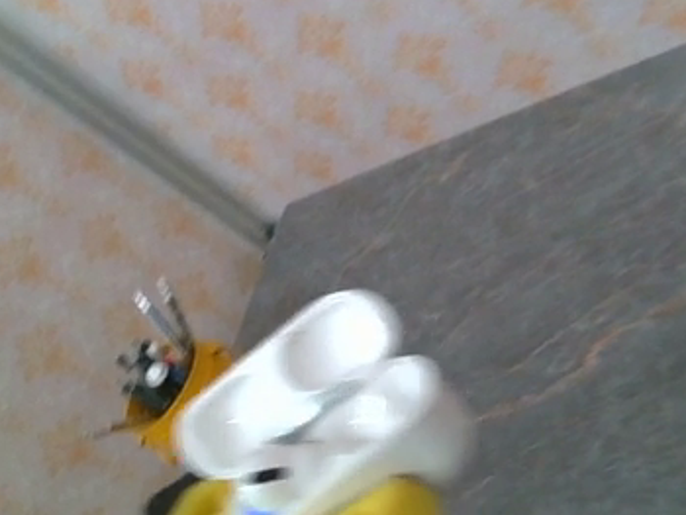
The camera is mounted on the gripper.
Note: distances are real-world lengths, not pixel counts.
[request] Checking: how far is the spot at pixel 520,322 from the spot at pixel 675,214?
[reply] Approx. 13.5 centimetres.
[request] Please tell me the depth of the spot at pixel 110,61 as seen from the camera.
[reply] Approx. 83.2 centimetres.
[request] What's the camera depth reading for the spot at pixel 34,412?
[reply] Approx. 77.2 centimetres.
